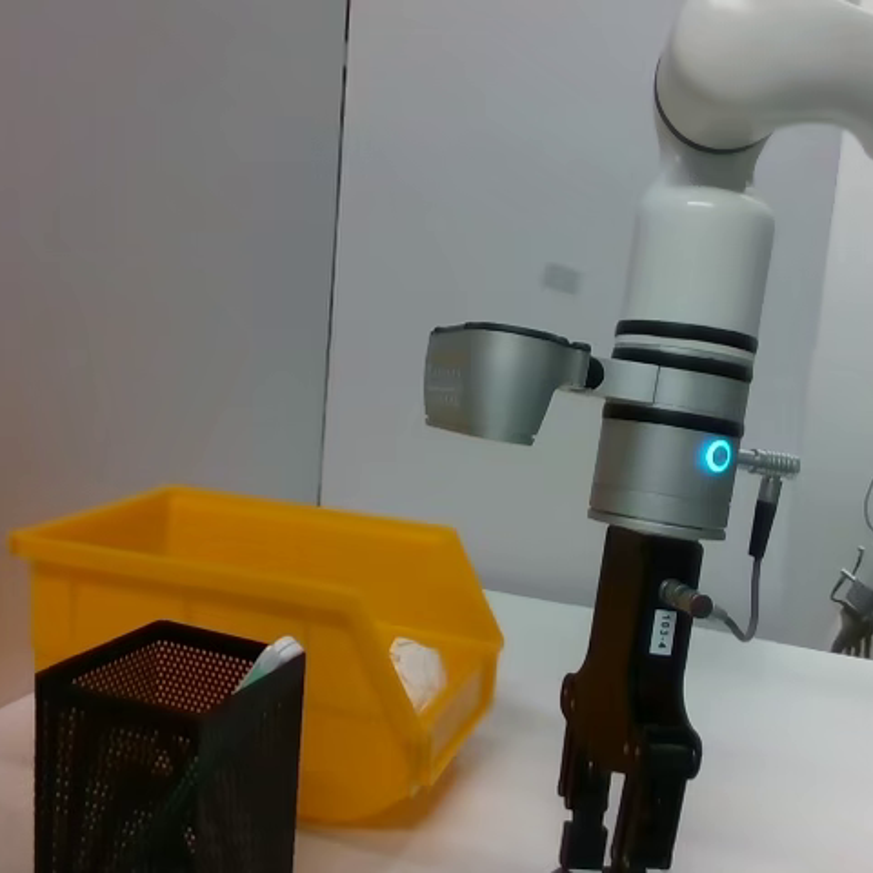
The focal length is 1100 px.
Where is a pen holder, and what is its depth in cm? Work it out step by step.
Location: (168, 768)
Edges: (37, 747), (299, 747)
Span in pixels = 299 − 37 = 262 px
Real span ≈ 9.6 cm
Distance from the camera = focal length × real span ÷ span in pixels = 1100 × 9.6 ÷ 262 = 40.3 cm
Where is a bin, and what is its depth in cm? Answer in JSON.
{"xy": [362, 717], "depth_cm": 50.2}
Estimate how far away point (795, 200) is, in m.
0.85
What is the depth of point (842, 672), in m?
0.79
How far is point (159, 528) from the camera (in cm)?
64.8
